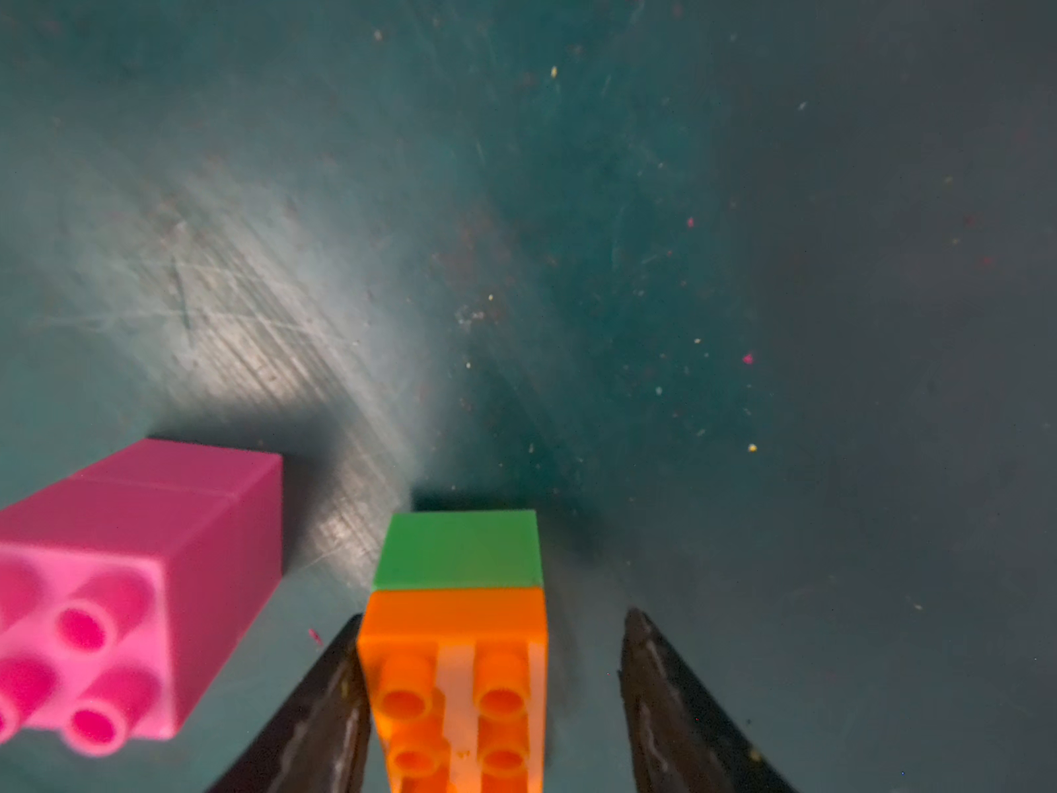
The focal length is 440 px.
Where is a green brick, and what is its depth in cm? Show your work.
Location: (461, 549)
Edges: (381, 552), (539, 548)
Size in pixels = sqrt((539 - 381)^2 + (552 - 548)^2) = 158 px
Real size: about 3.2 cm
Depth = focal length * real size / size in pixels = 440 * 3.2 / 158 = 8.9 cm
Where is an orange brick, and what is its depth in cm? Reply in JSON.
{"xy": [454, 686], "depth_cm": 7.6}
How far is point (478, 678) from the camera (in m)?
0.07
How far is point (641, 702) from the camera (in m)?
0.08
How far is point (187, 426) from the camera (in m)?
0.10
